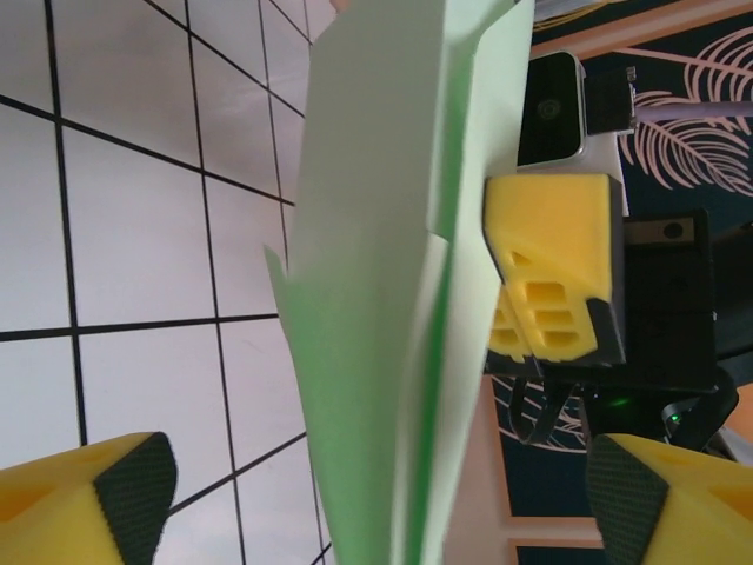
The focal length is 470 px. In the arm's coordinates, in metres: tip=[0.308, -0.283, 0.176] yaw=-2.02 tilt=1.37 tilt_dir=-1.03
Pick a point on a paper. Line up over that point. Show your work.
Paper: pixel (377, 271)
Spot straight below the gripper: (381, 454)
Error right in the picture ~ -0.013 m
Error up in the picture ~ 0.035 m
Picture right, in the arm's axes = (cos(yaw), sin(yaw)) = (cos(-2.02), sin(-2.02)) = (-0.434, -0.901)
Picture up, in the arm's axes = (-sin(yaw), cos(yaw)) = (0.901, -0.434)
Move = error right * picture right + error up * picture up = -0.013 * (-0.434, -0.901) + 0.035 * (0.901, -0.434) = (0.037, -0.003) m
Goal = tip + move = (0.308, -0.283) + (0.037, -0.003) = (0.345, -0.286) m
Distance to move = sqrt(0.037**2 + (-0.003)**2) = 0.037 m
Lined up before the move (within 0.02 m)? 0.037 >= 0.02, so no
